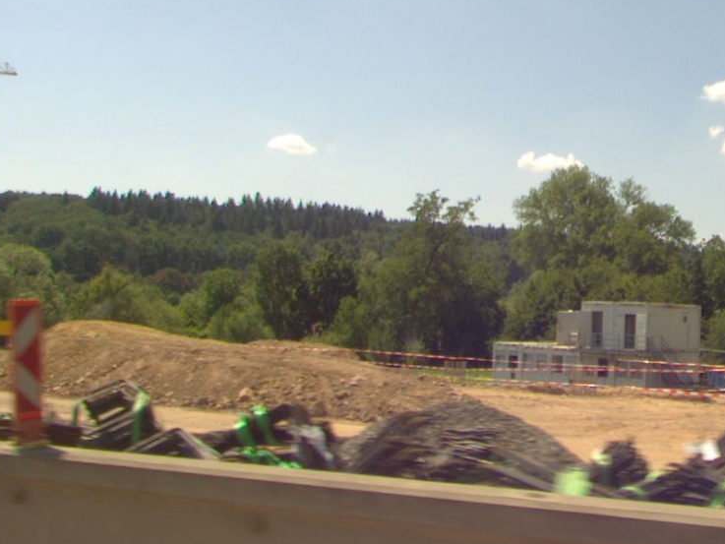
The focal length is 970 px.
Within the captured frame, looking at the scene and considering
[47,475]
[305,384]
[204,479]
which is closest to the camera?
[47,475]

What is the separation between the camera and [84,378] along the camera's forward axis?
26167 mm

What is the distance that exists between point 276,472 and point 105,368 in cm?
1803

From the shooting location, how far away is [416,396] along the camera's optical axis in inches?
838

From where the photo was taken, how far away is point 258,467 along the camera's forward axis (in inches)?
348

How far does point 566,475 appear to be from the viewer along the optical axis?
33.3ft

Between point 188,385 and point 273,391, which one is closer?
point 273,391

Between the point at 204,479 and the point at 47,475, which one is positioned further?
the point at 204,479

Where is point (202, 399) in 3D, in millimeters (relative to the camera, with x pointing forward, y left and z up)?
(22624, 3467, -2773)

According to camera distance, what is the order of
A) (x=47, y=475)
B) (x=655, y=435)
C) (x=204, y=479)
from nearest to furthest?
(x=47, y=475), (x=204, y=479), (x=655, y=435)

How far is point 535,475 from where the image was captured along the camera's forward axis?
10180mm

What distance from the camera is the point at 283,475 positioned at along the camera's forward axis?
8920 mm

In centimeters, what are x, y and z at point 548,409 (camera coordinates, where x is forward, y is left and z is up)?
(2202, -432, -308)

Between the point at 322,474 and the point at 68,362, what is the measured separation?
2089cm

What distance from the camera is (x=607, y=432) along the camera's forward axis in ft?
58.6

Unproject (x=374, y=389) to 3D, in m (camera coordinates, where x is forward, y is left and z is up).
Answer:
(21.65, -0.32, -2.49)

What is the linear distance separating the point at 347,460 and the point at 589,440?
759 centimetres

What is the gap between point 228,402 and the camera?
2205cm

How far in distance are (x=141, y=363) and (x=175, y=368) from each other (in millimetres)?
1447

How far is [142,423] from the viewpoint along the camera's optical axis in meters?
8.74

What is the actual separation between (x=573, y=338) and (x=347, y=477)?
55.8 meters

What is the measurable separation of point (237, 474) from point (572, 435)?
1040 centimetres
